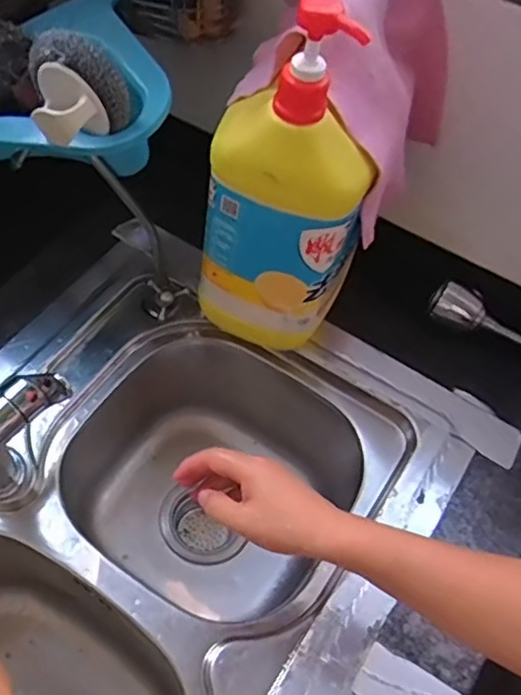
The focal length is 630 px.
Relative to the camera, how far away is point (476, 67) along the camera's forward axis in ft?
1.91

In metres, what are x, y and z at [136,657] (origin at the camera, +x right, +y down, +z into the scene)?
(-0.129, 0.325, 0.616)

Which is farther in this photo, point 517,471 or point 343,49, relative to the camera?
point 517,471

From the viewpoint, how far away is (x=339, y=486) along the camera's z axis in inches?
30.15

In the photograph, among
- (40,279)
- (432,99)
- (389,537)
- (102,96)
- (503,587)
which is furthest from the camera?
(40,279)

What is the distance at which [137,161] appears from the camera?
0.55 m

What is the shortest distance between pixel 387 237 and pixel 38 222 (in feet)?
1.32

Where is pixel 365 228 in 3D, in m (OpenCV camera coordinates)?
(0.088, -0.100, 0.564)

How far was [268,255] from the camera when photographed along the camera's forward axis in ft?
1.82

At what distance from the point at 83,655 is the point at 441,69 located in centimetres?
66.8

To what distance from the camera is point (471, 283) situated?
0.71 meters

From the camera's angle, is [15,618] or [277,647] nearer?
[277,647]

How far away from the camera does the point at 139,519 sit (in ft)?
2.33

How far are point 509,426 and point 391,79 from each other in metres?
0.35

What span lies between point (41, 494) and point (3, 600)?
0.16m

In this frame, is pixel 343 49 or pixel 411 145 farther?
pixel 411 145

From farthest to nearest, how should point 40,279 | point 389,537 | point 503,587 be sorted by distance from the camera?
point 40,279 → point 389,537 → point 503,587

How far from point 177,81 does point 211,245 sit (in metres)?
0.27

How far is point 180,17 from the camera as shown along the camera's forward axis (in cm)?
60.1

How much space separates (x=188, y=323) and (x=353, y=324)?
178mm

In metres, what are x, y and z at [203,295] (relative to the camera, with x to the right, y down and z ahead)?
(-0.059, -0.051, 0.634)

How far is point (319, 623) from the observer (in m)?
0.51

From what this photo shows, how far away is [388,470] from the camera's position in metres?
0.62
